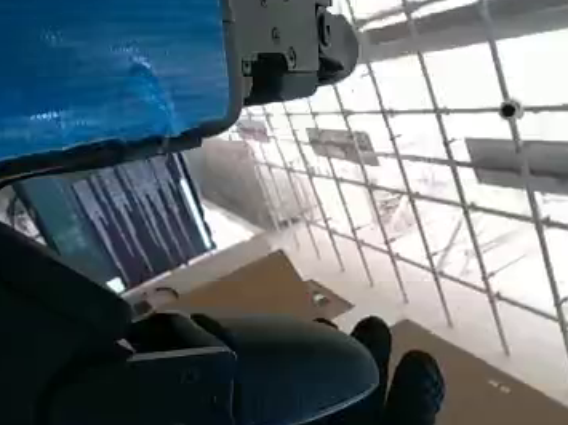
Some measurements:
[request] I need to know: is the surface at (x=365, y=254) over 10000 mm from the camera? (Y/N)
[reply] N
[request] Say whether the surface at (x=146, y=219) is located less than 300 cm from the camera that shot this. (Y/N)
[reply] Y
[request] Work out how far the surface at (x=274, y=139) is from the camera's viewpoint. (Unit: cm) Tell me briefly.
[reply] From the viewpoint of this photo, the surface at (x=274, y=139) is 542.3 cm away.
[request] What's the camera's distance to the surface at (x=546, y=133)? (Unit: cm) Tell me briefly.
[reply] The depth of the surface at (x=546, y=133) is 285.8 cm.
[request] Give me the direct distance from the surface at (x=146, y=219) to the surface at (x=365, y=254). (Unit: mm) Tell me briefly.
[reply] Taking depth into account, the surface at (x=146, y=219) and the surface at (x=365, y=254) are 3556 mm apart.
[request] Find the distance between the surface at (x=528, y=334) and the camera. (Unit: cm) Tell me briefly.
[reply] The z-distance from the camera to the surface at (x=528, y=334) is 344.2 cm.
